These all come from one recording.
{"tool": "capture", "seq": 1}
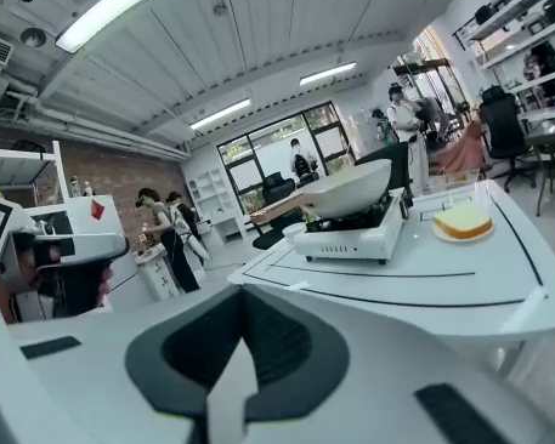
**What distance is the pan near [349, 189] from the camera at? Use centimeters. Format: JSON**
{"value_cm": 40.0}

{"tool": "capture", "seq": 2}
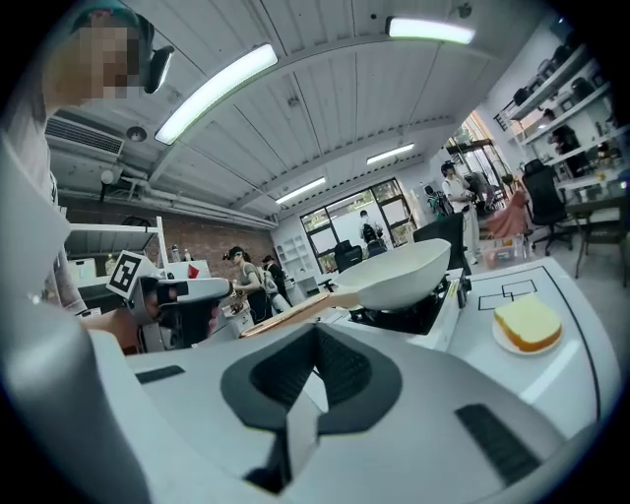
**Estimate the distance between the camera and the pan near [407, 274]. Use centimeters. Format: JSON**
{"value_cm": 21.7}

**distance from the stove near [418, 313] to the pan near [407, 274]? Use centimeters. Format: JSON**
{"value_cm": 12.5}

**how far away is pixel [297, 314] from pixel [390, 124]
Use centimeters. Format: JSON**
{"value_cm": 350.7}

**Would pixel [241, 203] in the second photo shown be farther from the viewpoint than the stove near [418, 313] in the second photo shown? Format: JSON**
{"value": true}

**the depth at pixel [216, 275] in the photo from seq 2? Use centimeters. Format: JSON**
{"value_cm": 230.3}

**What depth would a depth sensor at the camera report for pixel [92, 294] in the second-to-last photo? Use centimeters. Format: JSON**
{"value_cm": 14.7}

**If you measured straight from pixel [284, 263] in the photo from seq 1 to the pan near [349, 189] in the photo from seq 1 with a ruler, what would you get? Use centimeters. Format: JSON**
{"value_cm": 30.6}

